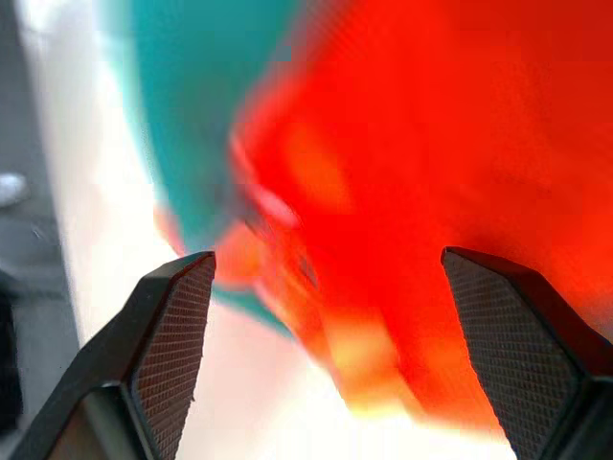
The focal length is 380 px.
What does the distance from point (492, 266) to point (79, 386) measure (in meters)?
0.08

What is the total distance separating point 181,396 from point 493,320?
0.07 metres

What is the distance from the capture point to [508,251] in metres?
0.09

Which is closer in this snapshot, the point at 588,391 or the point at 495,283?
the point at 588,391

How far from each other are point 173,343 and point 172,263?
0.03 meters

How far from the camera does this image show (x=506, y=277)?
0.243ft

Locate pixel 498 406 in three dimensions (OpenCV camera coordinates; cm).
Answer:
(4.1, 3.7, 7.7)

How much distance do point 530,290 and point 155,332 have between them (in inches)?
2.71

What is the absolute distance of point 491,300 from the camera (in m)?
0.08

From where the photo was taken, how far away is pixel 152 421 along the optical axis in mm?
63

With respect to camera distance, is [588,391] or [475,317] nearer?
[588,391]

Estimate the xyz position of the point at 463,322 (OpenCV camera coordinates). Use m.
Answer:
(0.040, 0.023, 0.092)

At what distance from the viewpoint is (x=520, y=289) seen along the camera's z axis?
7.1 cm

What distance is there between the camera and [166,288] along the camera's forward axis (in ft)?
0.24

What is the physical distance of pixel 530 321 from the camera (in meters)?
0.07

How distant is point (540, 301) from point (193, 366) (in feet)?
0.24

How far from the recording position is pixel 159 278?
7.8cm

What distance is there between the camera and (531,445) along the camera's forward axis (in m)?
0.07

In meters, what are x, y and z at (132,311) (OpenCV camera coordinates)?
(-0.031, 0.015, 0.069)
